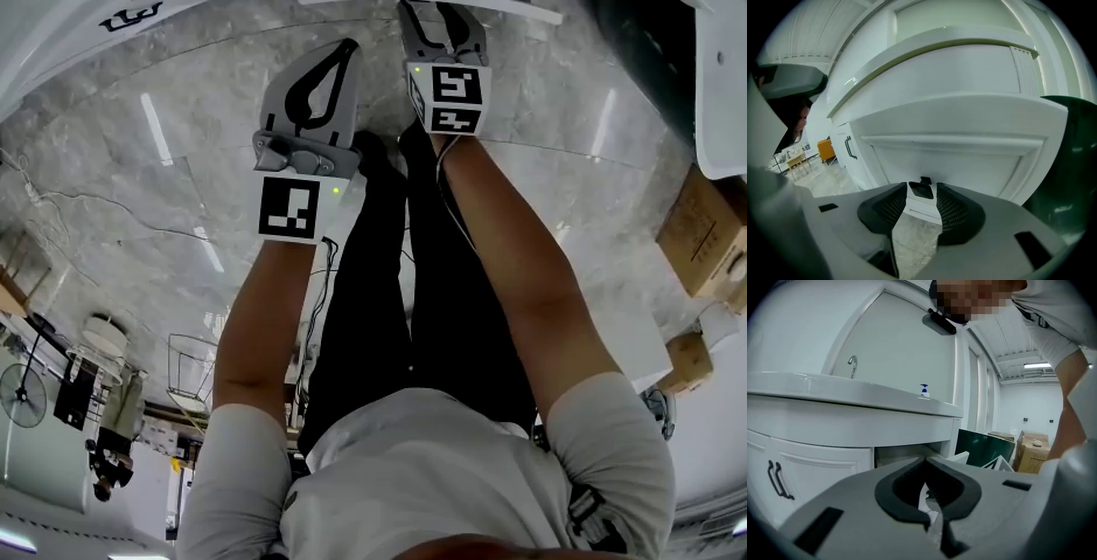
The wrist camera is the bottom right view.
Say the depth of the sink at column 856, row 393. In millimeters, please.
Somewhere near 148mm.
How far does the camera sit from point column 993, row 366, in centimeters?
Somewhere near 235.8cm.
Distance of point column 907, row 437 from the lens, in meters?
Roughly 0.244m from the viewpoint.
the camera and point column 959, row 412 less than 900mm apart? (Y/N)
Y
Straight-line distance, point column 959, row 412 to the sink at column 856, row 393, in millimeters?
I'd say 367mm.
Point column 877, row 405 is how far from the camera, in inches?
It's roughly 7.0in from the lens.
